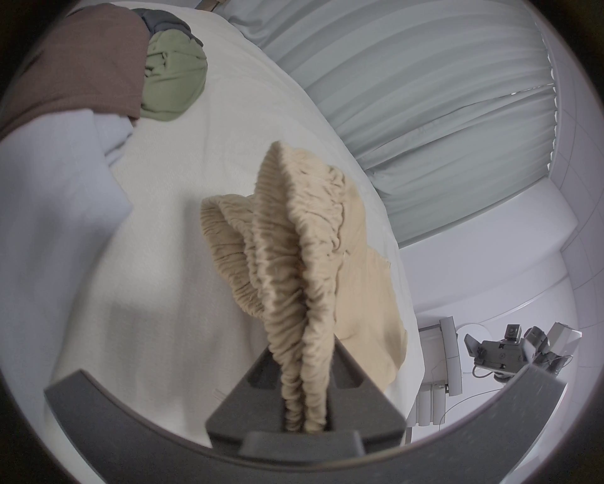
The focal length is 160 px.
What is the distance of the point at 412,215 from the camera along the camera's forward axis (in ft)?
4.990

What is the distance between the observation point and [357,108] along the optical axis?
82.5cm

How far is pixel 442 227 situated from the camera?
1597mm

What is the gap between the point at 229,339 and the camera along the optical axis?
89 mm

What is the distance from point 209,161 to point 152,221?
7.6 centimetres

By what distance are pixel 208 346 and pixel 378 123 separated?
52.98 inches

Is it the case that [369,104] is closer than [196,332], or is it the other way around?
[196,332]

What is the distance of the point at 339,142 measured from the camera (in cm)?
81.3

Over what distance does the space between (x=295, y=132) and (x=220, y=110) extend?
0.187 metres

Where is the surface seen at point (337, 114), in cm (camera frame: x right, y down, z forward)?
(23.2, -83.2, 88.1)

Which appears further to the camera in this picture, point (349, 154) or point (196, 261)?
point (349, 154)

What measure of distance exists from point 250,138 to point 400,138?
1240mm

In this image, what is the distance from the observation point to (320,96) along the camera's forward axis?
787 mm

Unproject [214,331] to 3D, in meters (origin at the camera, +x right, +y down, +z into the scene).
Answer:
(-0.053, 0.054, 0.084)

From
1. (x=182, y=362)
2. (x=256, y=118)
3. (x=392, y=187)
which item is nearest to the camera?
(x=182, y=362)

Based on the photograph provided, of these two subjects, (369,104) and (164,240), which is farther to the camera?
(369,104)

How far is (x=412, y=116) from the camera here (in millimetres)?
807

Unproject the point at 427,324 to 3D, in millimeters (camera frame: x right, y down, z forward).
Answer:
(1695, 1104, 1718)

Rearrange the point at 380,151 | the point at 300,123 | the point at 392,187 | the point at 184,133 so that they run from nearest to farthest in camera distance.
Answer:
the point at 184,133, the point at 300,123, the point at 380,151, the point at 392,187

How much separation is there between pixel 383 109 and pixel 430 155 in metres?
0.546

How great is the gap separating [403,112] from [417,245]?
157.9 cm

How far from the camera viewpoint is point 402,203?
143.0cm

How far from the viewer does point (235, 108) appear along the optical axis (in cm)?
17.4
